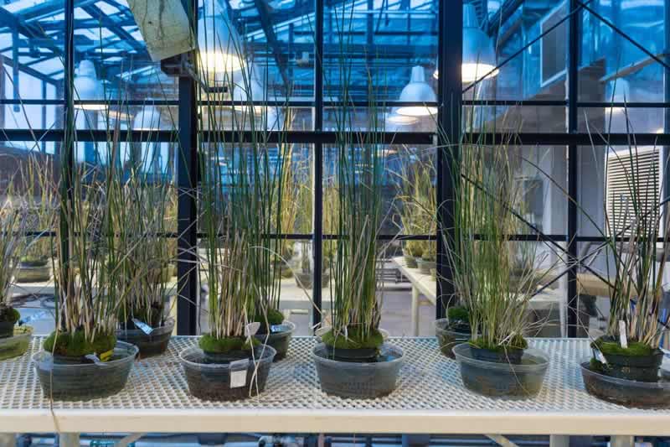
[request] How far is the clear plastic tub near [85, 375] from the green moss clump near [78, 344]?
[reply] 0.07m
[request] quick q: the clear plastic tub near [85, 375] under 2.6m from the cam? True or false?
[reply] true
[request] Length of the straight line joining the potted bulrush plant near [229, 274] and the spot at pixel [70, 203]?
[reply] 0.40m
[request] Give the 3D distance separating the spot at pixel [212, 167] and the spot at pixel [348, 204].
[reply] 0.34m
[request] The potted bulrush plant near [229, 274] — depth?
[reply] 1.35m
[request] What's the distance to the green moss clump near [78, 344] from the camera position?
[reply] 1.28m
